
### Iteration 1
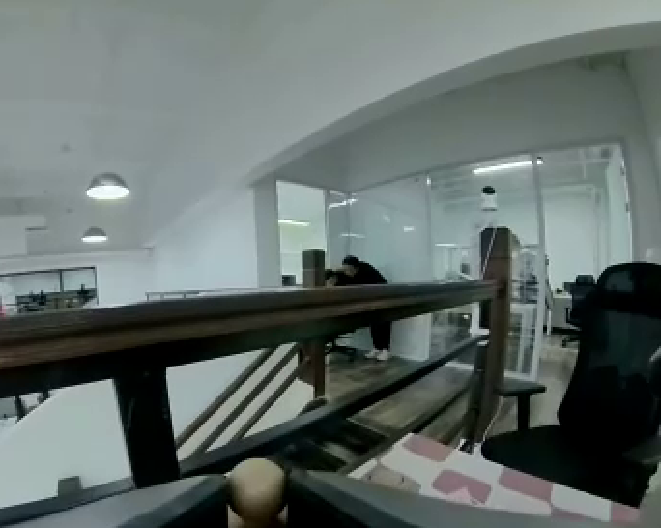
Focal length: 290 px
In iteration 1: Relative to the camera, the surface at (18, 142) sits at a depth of eight feet.

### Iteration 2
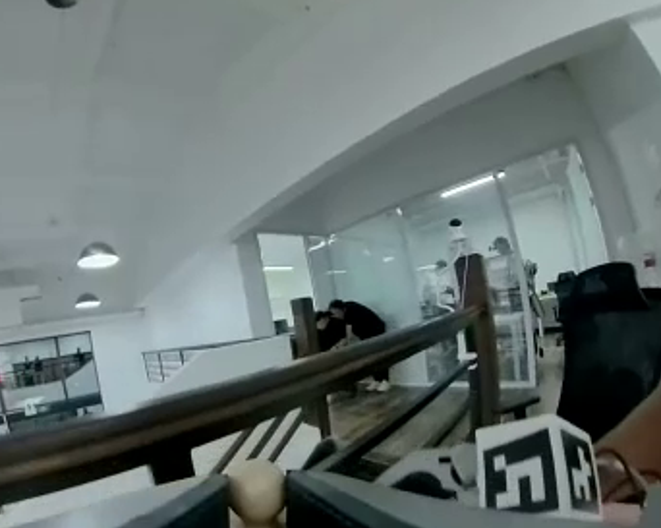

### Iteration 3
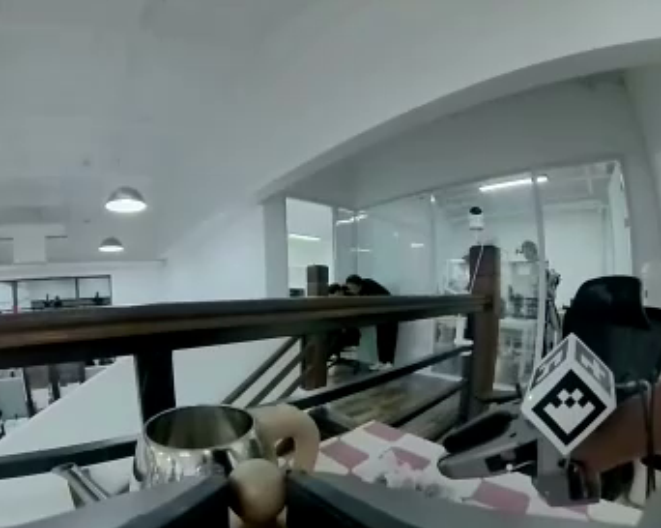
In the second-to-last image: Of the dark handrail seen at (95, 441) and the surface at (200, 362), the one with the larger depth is the surface at (200, 362).
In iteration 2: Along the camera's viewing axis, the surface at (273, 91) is eight feet out.
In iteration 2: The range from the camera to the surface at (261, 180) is eight feet.
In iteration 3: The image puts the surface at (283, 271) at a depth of eleven feet.
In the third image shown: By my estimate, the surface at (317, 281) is eight feet from the camera.
